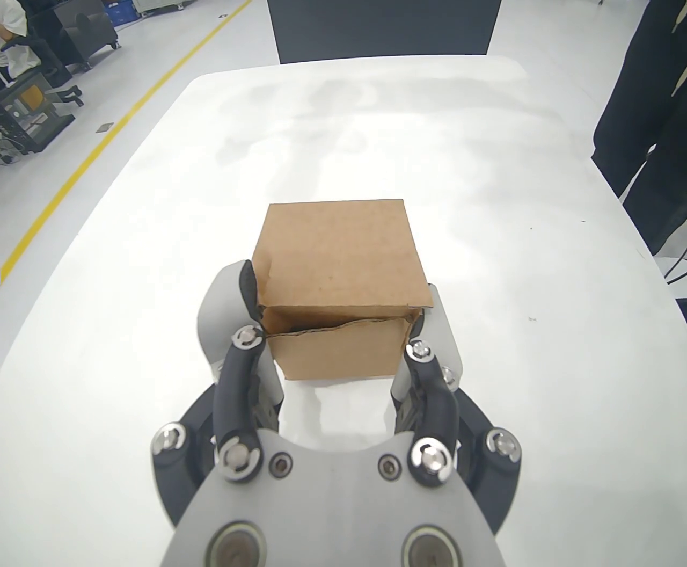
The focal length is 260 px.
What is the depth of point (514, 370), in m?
0.173
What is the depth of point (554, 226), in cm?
23.1
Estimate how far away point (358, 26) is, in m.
0.794
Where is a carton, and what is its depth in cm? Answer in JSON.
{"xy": [338, 257], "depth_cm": 12.4}
